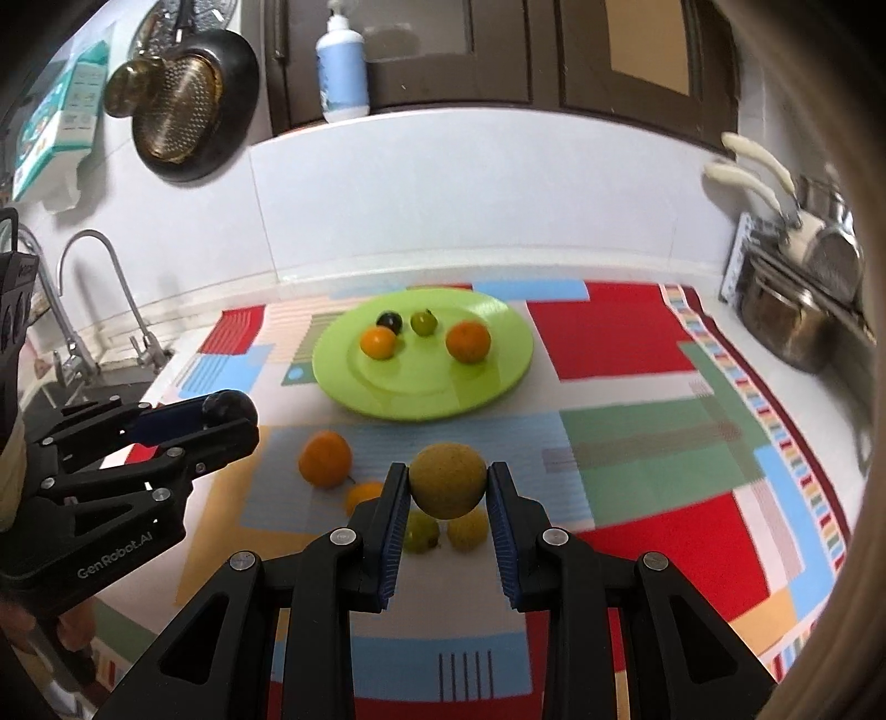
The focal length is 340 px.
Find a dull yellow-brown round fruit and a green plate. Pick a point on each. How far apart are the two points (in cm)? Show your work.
Dull yellow-brown round fruit: pixel (447, 476), depth: about 10.5 cm
Green plate: pixel (422, 383), depth: about 30.8 cm
Difference in the image plane: about 3.6 cm
Depth difference = 30.8 - 10.5 = 20.3 cm
Distance = sqrt(difference in the image plane^2 + depth difference^2) = sqrt(3.6^2 + 20.3^2) = 20.6 cm
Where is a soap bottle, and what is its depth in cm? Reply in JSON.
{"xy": [339, 106], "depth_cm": 29.2}
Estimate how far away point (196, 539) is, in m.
0.187
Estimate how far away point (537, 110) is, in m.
0.345
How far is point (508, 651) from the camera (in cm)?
14.1
